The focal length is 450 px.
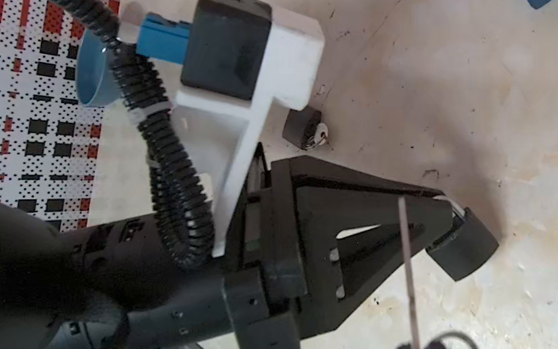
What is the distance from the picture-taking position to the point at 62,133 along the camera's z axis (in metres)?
0.816

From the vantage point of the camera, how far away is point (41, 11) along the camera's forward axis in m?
0.771

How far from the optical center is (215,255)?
7.78 inches

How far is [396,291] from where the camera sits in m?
0.298

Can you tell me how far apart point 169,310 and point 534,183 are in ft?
0.589

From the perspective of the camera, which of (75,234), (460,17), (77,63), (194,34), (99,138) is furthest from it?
(99,138)

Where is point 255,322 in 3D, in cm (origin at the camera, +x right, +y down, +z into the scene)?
(-0.6, 4.9, 18.1)

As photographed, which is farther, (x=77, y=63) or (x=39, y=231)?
(x=77, y=63)

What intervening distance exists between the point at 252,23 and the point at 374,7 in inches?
7.35

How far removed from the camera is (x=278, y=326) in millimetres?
183

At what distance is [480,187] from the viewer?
245 millimetres

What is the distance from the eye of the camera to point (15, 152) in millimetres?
791

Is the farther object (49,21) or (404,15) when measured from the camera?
(49,21)

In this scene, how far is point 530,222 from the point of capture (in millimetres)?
221

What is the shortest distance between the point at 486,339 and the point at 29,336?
204 mm

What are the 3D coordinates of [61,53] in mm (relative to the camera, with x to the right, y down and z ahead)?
(-310, -177, 793)

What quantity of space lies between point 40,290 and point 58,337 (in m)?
0.033
